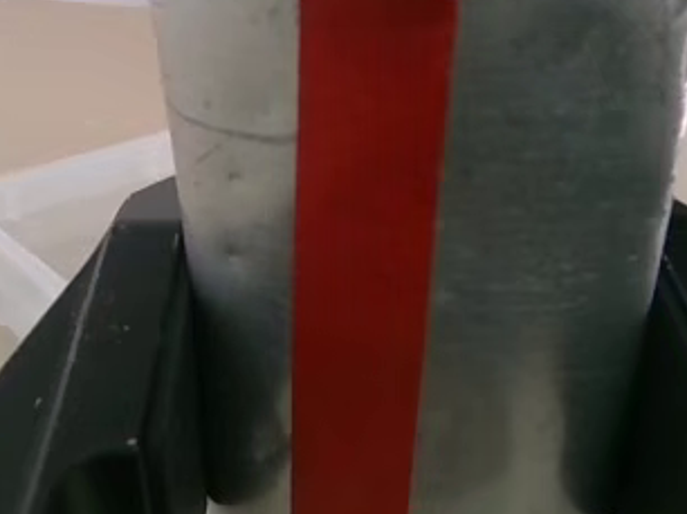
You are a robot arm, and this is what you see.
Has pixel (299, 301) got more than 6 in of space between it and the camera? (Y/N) N
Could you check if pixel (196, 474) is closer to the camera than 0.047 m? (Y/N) N
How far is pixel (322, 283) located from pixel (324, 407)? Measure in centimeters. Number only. 1.1
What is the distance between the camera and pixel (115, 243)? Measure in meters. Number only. 0.076
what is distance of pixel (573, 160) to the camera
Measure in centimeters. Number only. 6.0
